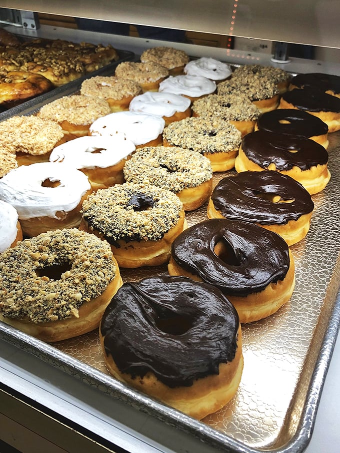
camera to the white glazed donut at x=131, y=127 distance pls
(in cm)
73.9 cm
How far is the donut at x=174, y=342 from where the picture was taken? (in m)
0.483 m
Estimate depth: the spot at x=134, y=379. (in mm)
476 mm
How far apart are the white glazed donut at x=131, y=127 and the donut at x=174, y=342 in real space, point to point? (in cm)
32.1 cm
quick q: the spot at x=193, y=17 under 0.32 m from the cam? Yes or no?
no
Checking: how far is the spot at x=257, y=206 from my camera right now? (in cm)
61.9 cm
